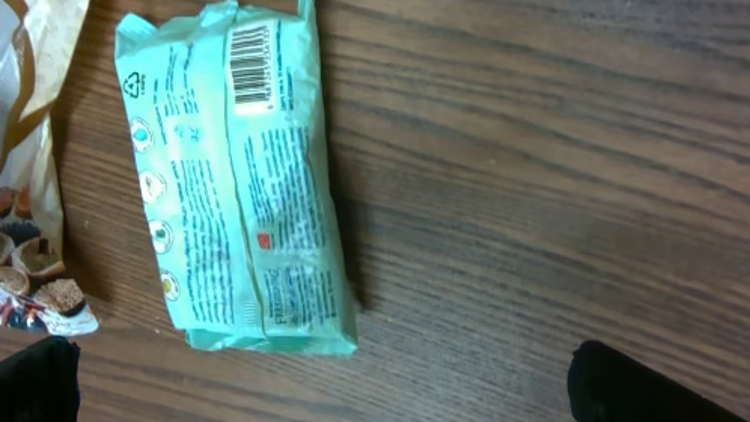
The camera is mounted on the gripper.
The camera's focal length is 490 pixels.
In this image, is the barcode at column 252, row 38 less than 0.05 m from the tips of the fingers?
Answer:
No
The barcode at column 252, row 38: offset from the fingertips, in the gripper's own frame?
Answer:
0.027 m to the left, 0.049 m up, 0.087 m forward
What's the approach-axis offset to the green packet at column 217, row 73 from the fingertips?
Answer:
0.086 m
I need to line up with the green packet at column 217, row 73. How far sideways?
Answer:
0.038 m to the left
